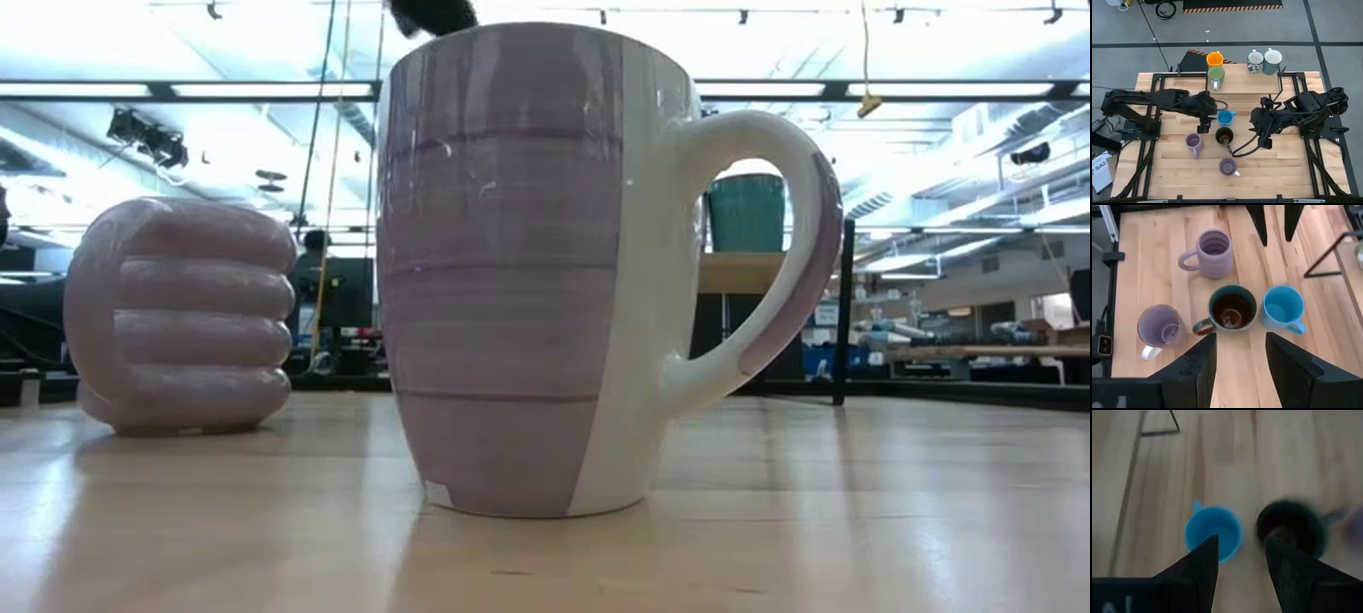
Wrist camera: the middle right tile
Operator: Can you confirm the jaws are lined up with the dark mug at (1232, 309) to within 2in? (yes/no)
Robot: no
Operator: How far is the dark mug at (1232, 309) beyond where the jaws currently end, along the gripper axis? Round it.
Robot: 33cm
